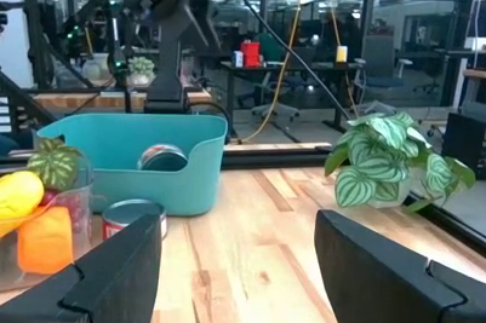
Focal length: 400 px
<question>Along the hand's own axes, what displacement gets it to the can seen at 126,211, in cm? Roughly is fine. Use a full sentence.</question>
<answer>The TCP reaches the can seen at 126,211 after a tool-frame translation of 12 centimeters to the left, 19 centimeters down and 38 centimeters forward.</answer>
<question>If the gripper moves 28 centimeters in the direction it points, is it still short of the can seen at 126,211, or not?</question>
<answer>Yes</answer>
